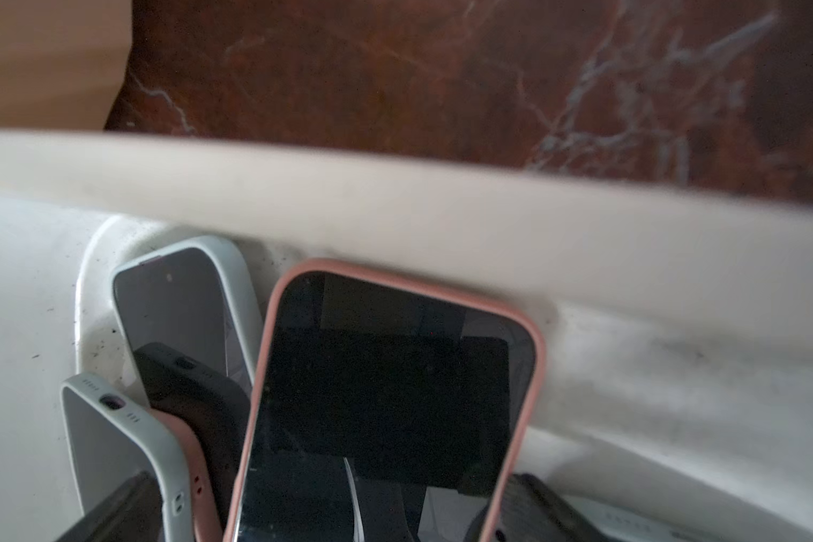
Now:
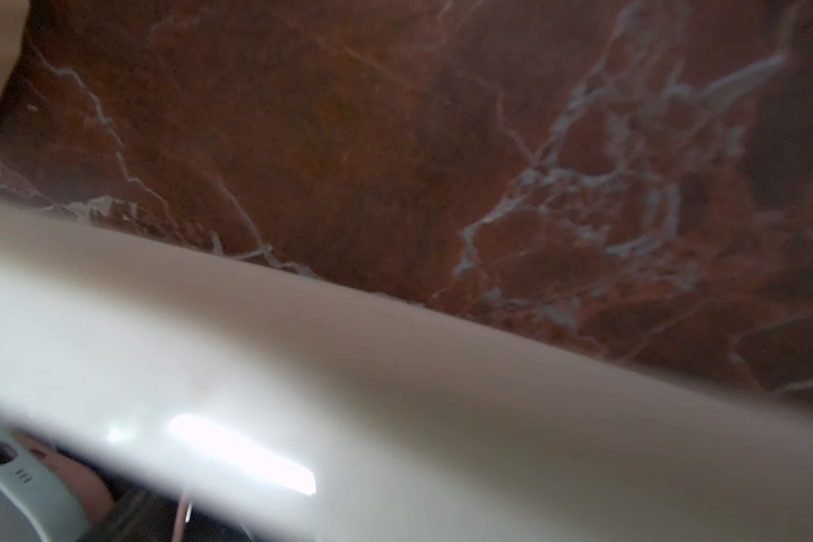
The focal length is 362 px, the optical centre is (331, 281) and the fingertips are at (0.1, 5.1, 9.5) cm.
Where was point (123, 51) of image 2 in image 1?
[203, 71]
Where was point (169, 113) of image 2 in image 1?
[240, 118]
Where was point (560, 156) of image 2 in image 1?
[576, 122]
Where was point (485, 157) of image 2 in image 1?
[510, 129]
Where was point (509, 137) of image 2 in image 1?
[529, 110]
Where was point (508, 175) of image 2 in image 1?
[530, 142]
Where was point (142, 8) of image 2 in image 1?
[218, 35]
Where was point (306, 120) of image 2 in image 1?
[354, 112]
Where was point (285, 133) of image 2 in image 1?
[337, 125]
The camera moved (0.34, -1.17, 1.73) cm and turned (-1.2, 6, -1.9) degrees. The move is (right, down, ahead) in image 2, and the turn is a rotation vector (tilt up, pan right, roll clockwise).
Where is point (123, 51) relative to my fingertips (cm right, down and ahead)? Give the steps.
Same point in image 1: (203, 71)
Lens distortion: small
With the camera's turn undone = (203, 71) rotated by (1.2, -6, 1.9) degrees = (164, 46)
Parallax in x = 164 − 123 = 41 px
Pixels from centre = 164 − 331 = -167 px
Depth = (focal length × move right − pixels from centre × move ahead) ÷ parallax = (362 × 0.34 − (-167) × 1.73) ÷ 41 = (123.08 − (-288.91)) ÷ 41 = 411.99 ÷ 41 = 10.0 cm
Right of the camera ≈ -5.8 cm
Down from the camera ≈ -5.9 cm
From the fingertips = (right, down, depth) − fingertips = (-5.8, -5.9, 10.0) − (0.1, 5.1, 9.5) = (-5.9, -11.0, 0.5) cm
If I closed now, would that point be between the fingertips? no
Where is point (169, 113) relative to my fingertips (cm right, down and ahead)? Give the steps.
Same point in image 1: (240, 118)
Lens distortion: small
With the camera's turn undone = (240, 118) rotated by (1.2, -6, 1.9) degrees = (203, 100)
Parallax in x = 203 − 169 = 34 px
Pixels from centre = 203 − 331 = -128 px
Depth = (focal length × move right − pixels from centre × move ahead) ÷ parallax = (362 × 0.34 − (-128) × 1.73) ÷ 34 = (123.08 − (-221.44)) ÷ 34 = 344.52 ÷ 34 = 10.1 cm
Right of the camera ≈ -4.5 cm
Down from the camera ≈ -4.4 cm
From the fingertips = (right, down, depth) − fingertips = (-4.5, -4.4, 10.1) − (0.1, 5.1, 9.5) = (-4.6, -9.5, 0.6) cm
If I closed now, would that point be between the fingertips? no
